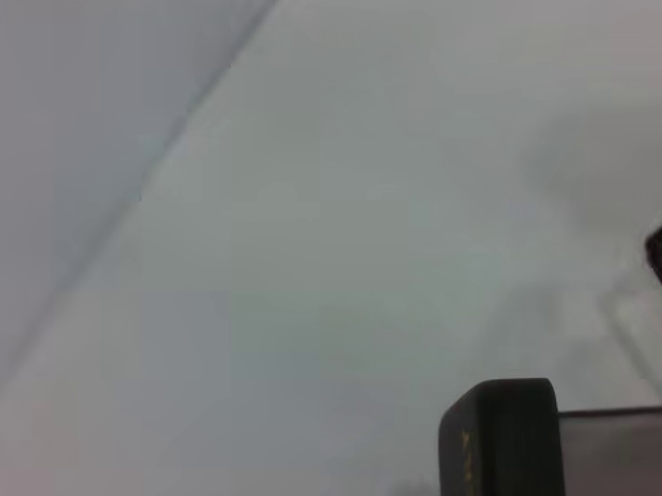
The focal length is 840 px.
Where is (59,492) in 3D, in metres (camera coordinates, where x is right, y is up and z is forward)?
(-0.120, -0.108, 0.370)

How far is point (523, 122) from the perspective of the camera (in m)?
0.397

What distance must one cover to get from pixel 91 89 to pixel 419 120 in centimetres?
15.3

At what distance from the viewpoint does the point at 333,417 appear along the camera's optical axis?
354 mm

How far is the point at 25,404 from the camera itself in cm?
39.8

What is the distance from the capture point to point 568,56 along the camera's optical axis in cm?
40.9

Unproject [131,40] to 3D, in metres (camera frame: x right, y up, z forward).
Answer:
(-0.089, 0.092, 0.381)

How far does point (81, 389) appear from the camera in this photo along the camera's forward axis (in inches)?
15.47

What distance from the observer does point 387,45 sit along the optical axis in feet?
1.457

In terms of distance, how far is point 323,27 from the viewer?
45.9 centimetres

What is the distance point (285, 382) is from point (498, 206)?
0.122 m

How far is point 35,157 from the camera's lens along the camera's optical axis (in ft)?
1.185

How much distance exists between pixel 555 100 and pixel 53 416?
275mm

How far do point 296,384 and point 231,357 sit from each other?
3.5cm
